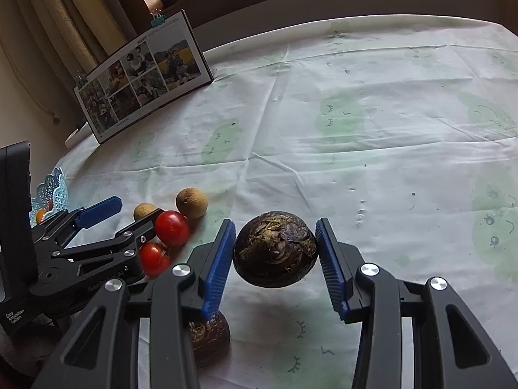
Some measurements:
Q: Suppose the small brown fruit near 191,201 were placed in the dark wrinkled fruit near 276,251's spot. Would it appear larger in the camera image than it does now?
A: yes
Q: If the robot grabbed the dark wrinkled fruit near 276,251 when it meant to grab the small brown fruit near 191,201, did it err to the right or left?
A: right
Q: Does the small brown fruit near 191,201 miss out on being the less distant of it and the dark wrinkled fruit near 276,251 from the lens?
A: yes
